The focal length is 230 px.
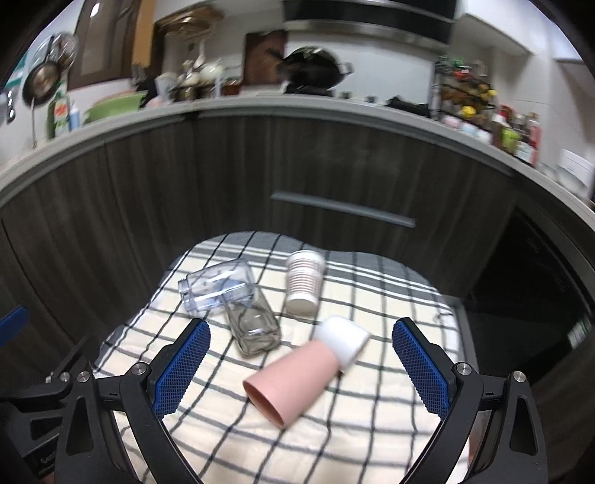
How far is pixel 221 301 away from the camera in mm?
350

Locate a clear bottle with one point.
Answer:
(217, 285)

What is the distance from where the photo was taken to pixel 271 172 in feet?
2.840

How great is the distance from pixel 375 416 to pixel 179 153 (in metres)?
1.046

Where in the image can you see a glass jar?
[256, 327]

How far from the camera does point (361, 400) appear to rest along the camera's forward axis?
0.261 metres

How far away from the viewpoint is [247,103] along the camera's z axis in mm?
690

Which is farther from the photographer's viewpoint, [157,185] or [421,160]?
[157,185]

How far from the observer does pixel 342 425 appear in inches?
9.13

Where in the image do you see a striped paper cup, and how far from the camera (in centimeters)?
[303, 281], 36.6 centimeters

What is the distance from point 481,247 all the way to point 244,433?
105.1cm

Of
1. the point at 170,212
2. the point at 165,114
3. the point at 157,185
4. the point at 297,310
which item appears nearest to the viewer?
the point at 297,310

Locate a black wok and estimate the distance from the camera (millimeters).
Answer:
[316,69], 711 millimeters

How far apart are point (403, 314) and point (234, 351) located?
0.302m

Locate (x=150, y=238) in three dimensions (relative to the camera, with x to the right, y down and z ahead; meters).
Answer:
(-0.598, -0.071, 0.766)

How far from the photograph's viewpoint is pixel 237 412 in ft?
0.774

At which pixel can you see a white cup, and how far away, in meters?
(344,344), 0.271 meters

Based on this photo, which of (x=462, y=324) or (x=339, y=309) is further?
(x=462, y=324)

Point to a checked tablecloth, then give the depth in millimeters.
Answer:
[372,428], 226 millimeters

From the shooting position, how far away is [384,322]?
0.374 metres

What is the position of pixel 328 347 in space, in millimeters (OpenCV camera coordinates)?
(35, 117, 275)

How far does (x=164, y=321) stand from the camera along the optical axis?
13.04 inches

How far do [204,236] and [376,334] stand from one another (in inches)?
41.87
